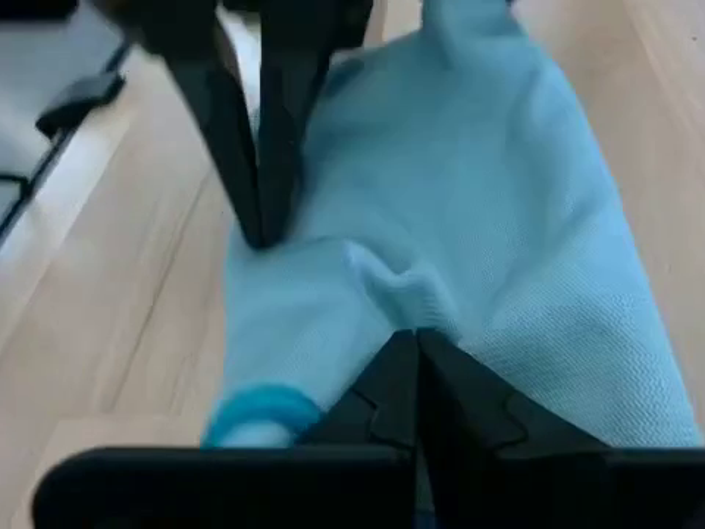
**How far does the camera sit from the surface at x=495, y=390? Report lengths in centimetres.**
I'd estimate 7.3 centimetres.

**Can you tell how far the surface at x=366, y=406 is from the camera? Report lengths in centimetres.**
Approximately 6.8 centimetres.

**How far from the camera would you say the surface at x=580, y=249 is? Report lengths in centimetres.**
The camera is 10.3 centimetres from the surface at x=580, y=249.

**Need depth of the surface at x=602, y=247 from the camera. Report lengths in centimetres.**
About 10.3 centimetres.

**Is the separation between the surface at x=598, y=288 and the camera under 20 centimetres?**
Yep.

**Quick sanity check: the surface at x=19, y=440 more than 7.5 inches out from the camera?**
Nope.

